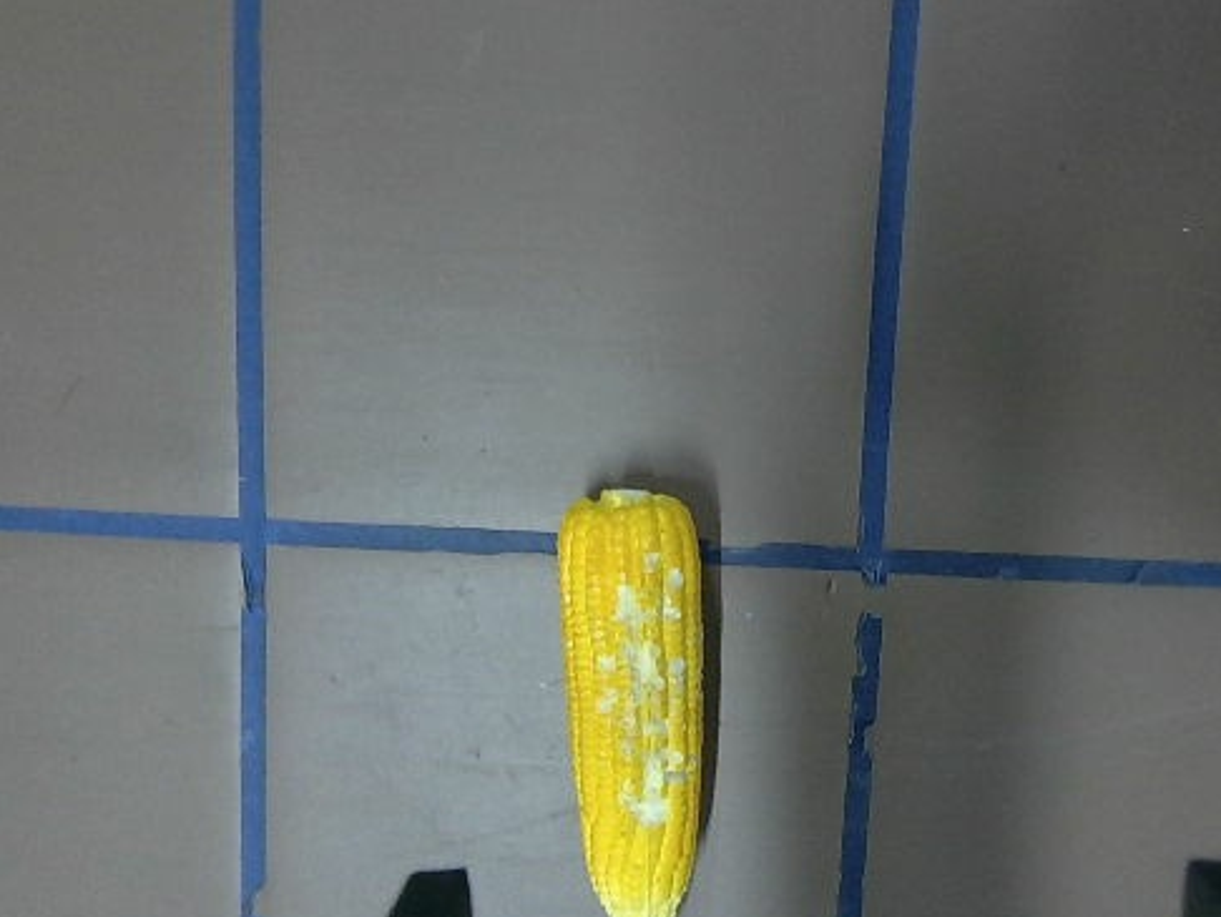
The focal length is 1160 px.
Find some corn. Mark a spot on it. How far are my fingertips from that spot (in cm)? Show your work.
Where the fingertips would meet: at (818, 894), depth: about 16.0 cm
Corn: at (629, 546), depth: about 40.2 cm
Ahead = object depth - fingertip depth = 40.2 - 16.0 = 24.2 cm
Right of the fingertips: about -4.6 cm
Down from the fingertips: about -3.4 cm
Distance = sqrt(ahead^2 + right^2 + down^2) = sqrt(24.2^2 + (-4.6)^2 + (-3.4)^2) = 24.9 cm
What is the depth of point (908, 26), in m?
0.420
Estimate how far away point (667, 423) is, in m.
0.441
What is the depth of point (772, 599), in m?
0.451
